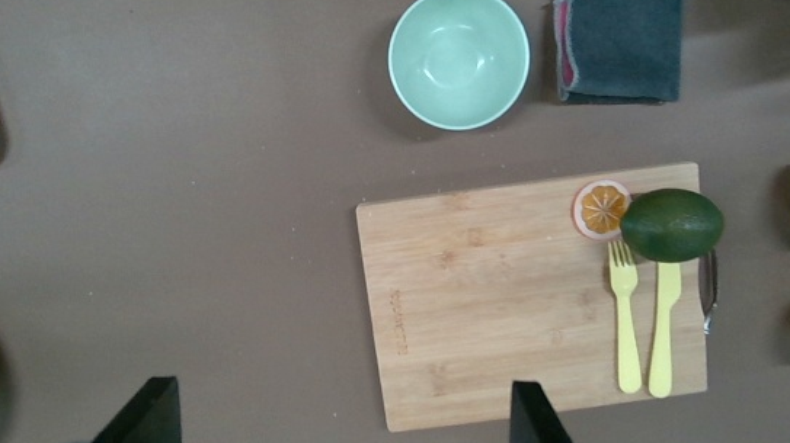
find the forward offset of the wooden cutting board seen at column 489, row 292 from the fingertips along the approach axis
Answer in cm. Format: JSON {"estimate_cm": 37.7}
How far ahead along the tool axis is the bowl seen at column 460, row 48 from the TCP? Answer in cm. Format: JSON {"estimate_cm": 36.5}
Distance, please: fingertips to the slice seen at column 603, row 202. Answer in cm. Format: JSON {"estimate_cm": 42.7}
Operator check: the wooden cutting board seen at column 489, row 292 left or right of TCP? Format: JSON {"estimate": "right"}
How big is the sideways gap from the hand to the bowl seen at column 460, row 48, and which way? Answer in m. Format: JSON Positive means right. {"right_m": 0.080}
